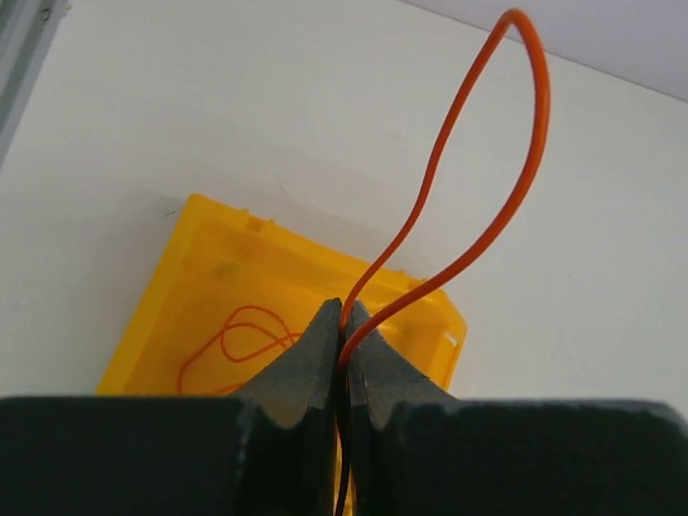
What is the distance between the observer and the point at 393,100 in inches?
14.25

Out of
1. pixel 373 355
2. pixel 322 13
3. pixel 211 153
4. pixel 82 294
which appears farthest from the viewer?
pixel 322 13

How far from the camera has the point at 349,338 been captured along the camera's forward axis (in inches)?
4.19

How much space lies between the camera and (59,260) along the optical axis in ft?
0.972

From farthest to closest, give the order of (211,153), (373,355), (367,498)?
1. (211,153)
2. (373,355)
3. (367,498)

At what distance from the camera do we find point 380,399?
76 mm

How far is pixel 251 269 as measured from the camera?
0.313m

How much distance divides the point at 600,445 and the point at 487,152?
36.3 cm

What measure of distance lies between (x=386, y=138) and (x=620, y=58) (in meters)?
0.204

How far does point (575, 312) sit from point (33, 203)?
371mm

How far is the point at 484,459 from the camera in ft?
0.101

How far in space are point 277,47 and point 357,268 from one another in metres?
0.191

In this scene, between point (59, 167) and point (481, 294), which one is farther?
point (481, 294)

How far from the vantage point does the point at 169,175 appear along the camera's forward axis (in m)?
0.319

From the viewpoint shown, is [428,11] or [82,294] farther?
[428,11]

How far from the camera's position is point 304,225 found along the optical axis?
331 millimetres

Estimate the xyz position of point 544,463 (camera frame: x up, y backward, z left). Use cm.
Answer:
(-1.3, -3.1, -1.2)

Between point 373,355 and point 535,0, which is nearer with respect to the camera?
point 373,355

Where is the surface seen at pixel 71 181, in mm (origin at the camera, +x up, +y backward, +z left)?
(48, -306, 171)

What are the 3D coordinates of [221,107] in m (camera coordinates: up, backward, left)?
(0.102, -0.334, 0.084)

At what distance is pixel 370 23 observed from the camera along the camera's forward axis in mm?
369

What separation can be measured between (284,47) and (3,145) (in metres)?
0.194

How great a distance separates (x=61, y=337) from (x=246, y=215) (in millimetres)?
142
